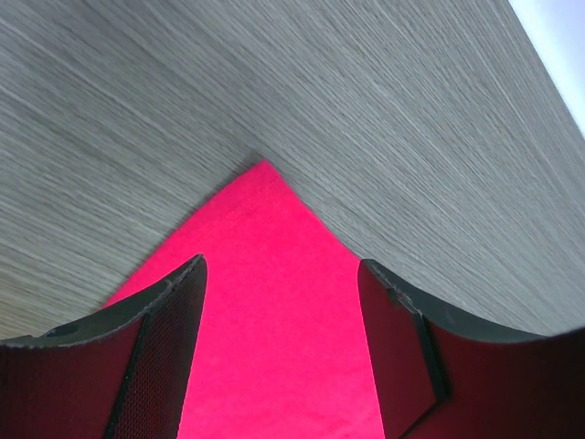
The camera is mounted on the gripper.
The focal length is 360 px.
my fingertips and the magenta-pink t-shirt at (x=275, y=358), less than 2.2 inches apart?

no

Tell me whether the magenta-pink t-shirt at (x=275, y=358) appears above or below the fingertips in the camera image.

below

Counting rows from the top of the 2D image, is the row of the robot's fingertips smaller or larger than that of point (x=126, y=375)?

smaller

